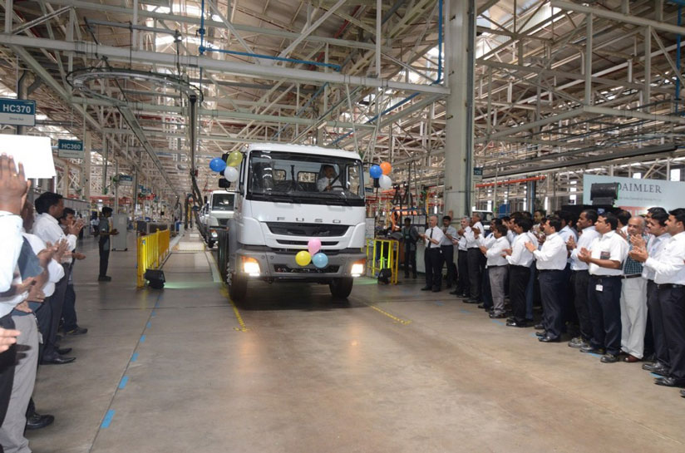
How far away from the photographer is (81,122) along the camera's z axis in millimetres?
23641

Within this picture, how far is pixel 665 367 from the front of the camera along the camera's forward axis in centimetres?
489

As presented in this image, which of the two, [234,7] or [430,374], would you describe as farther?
[234,7]

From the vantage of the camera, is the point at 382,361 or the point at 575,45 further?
the point at 575,45

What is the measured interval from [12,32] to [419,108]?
30.2 ft

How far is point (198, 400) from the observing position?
399 cm

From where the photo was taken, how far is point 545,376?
4.83 metres

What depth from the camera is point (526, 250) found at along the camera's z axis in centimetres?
689

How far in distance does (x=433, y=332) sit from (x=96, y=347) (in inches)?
175

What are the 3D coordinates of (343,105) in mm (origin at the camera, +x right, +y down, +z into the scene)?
(41, -4009, 14992)

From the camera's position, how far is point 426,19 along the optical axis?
12695 mm

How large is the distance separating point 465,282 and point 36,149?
27.6ft

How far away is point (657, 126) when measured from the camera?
1791cm

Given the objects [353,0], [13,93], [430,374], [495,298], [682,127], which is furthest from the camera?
[13,93]

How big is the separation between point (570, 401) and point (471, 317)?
3.57m

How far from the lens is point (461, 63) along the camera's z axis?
10867 millimetres

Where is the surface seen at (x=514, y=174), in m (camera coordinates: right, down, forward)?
(7.23, -2.20, 19.03)

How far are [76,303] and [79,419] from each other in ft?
17.6

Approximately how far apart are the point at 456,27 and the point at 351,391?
9578mm

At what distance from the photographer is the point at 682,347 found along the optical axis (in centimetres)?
448

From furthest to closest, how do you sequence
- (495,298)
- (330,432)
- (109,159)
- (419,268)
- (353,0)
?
(109,159) > (419,268) > (353,0) > (495,298) > (330,432)

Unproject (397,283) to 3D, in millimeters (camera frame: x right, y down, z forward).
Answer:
(1398, 1451, 11477)

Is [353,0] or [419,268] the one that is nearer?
[353,0]
